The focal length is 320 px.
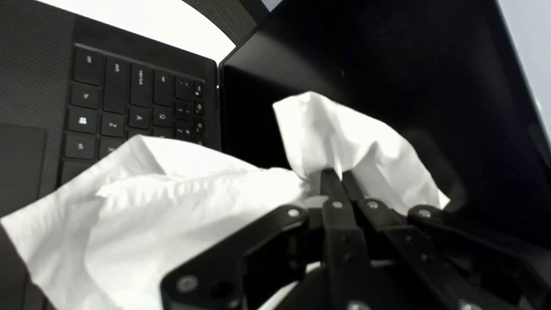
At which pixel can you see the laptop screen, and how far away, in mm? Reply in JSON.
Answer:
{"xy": [379, 72], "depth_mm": 203}

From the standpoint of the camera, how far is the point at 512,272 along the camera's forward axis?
96 millimetres

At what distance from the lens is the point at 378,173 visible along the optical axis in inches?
6.45

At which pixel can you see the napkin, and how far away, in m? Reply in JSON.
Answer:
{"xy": [180, 219], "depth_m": 0.162}

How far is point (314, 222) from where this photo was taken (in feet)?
0.41

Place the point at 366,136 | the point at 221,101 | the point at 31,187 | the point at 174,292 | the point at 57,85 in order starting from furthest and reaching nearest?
the point at 221,101 → the point at 57,85 → the point at 31,187 → the point at 366,136 → the point at 174,292

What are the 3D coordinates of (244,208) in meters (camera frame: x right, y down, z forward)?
(-0.017, 0.027, 0.162)

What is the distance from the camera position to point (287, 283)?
0.386 feet

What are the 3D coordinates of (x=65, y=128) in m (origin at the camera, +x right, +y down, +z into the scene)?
(-0.147, -0.019, 0.219)

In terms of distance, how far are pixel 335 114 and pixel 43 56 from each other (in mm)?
209

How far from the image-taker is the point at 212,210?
16.2 centimetres

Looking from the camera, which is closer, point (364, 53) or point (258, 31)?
point (364, 53)

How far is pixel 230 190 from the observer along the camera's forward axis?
165mm

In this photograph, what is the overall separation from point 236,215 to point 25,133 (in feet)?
0.51

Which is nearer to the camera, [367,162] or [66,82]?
[367,162]

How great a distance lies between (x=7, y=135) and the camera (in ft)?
0.65

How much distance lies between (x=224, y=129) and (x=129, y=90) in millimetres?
91

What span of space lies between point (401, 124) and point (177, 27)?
0.24 m

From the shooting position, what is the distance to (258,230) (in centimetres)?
10.9
